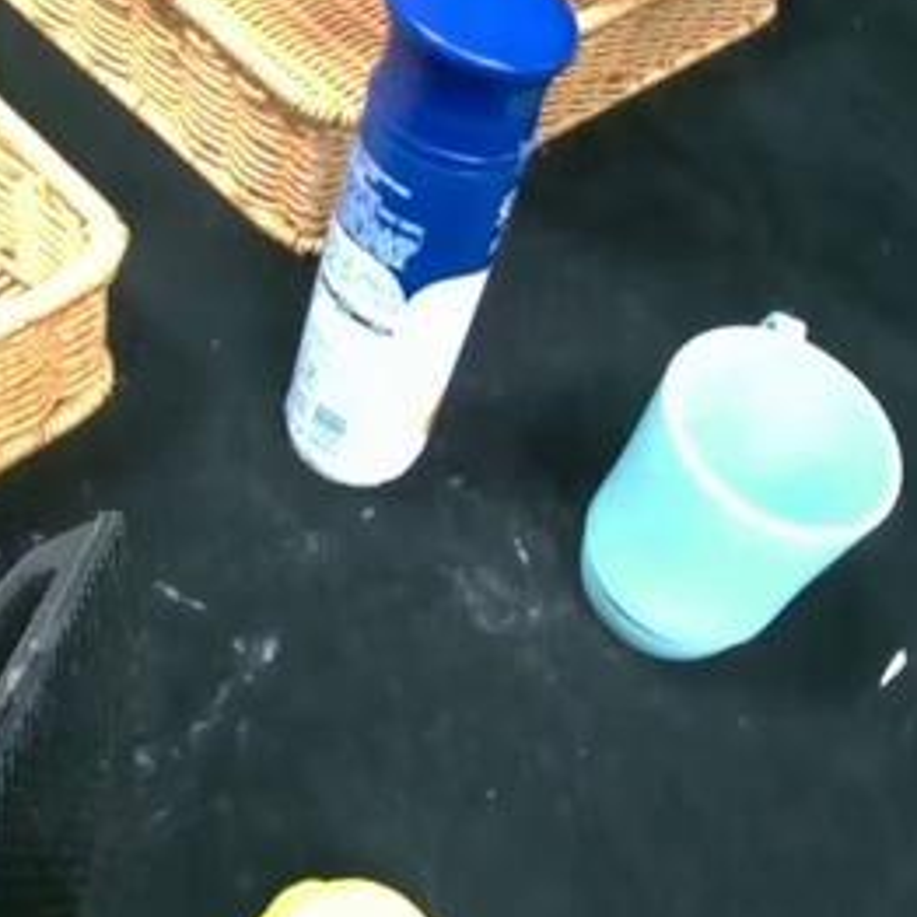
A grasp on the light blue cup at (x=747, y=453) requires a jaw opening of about 7.0 cm.
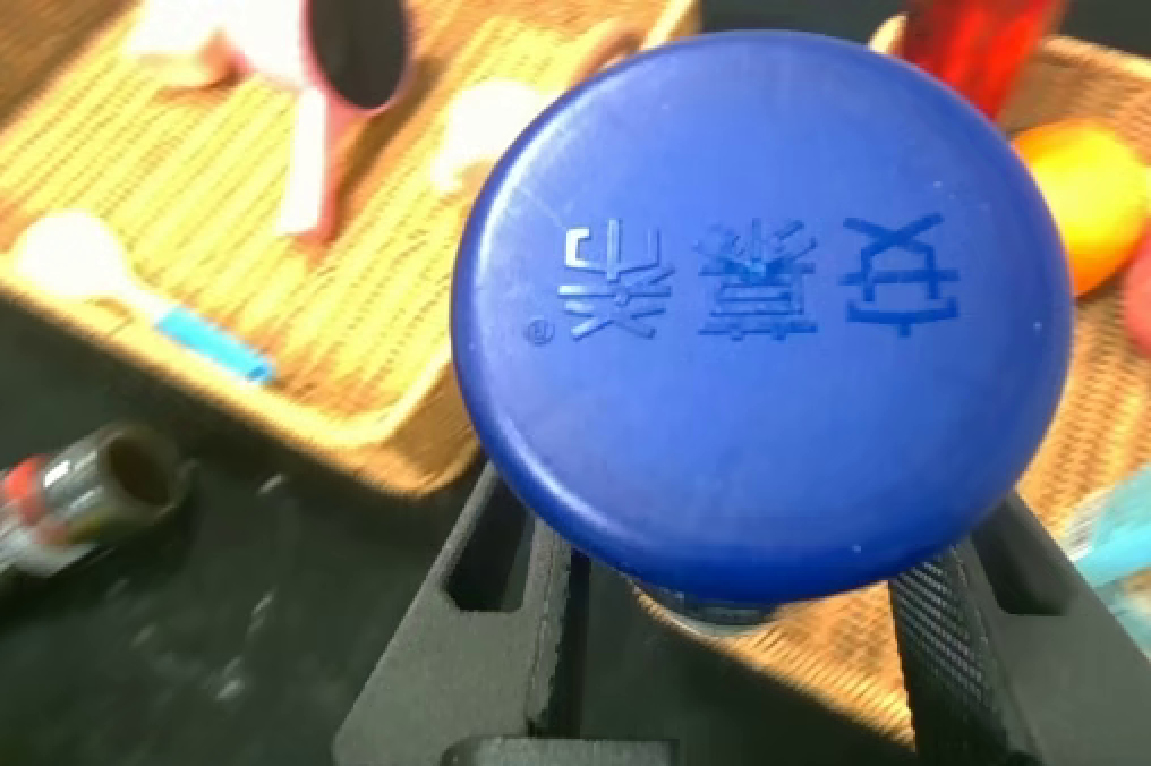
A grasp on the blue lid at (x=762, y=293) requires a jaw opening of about 5.7 cm.
